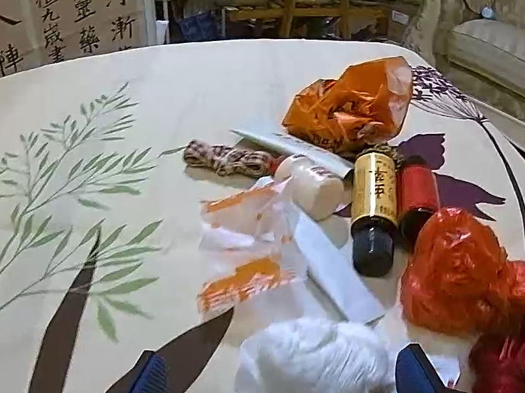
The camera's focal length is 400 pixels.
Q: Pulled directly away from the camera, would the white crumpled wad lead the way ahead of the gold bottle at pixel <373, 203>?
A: no
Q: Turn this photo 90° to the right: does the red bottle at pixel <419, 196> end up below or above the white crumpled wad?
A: below
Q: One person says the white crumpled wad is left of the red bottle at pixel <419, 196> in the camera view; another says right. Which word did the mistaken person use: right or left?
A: right
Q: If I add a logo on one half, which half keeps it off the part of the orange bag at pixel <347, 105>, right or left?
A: left
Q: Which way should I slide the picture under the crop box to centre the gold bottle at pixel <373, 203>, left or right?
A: left
